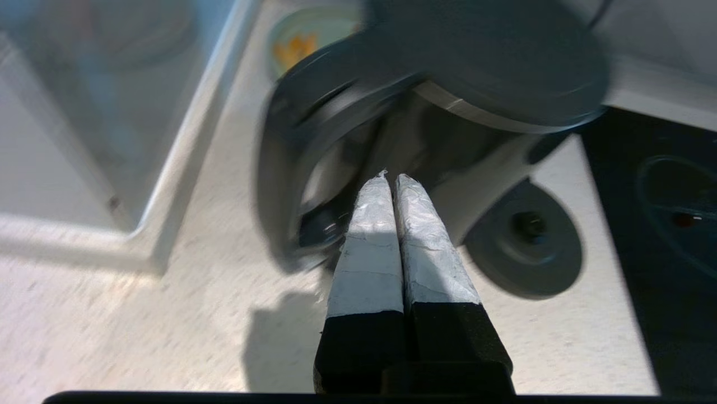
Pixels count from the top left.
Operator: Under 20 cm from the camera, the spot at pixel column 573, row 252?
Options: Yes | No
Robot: No
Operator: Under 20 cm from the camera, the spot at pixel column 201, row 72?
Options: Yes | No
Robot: No
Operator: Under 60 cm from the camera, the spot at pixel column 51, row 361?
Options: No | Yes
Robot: Yes
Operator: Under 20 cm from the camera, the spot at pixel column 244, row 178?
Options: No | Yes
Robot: No
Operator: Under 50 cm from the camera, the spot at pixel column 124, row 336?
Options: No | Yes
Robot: Yes
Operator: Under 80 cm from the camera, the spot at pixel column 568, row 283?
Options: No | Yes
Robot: Yes
